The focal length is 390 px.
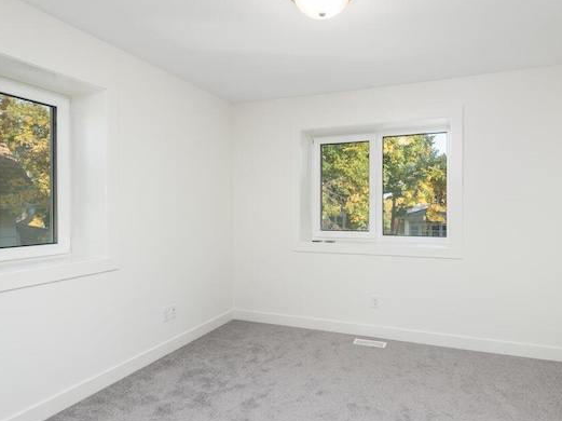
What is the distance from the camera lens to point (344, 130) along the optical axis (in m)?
3.80

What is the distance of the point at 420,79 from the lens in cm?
328

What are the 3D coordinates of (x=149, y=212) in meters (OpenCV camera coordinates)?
(-1.00, 0.01, 3.07)

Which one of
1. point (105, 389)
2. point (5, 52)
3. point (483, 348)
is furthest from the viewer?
point (483, 348)

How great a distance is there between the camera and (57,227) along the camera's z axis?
8.93 feet

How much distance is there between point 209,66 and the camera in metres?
3.09

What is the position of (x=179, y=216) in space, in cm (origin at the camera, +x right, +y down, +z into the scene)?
(-85, 5, 339)

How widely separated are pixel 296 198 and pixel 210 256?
99 cm

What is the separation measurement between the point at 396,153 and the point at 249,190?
4.96 ft

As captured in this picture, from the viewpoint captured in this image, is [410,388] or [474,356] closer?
[410,388]

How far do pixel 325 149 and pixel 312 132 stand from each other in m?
0.25

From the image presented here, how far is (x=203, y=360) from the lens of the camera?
3053 mm

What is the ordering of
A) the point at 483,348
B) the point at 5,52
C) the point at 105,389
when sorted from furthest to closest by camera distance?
the point at 483,348 → the point at 105,389 → the point at 5,52

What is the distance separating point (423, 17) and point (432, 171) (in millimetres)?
1676

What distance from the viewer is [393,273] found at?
3.46 metres

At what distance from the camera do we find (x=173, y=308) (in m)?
3.29

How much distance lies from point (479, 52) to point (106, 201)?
275 centimetres

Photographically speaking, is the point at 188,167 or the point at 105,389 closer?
the point at 105,389

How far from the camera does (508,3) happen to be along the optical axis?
2.05 m

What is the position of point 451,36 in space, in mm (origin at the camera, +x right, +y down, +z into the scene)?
(1082, -1104, 2457)

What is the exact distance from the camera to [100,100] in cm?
271

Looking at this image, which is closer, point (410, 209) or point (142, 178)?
point (142, 178)

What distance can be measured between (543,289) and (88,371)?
3301 mm
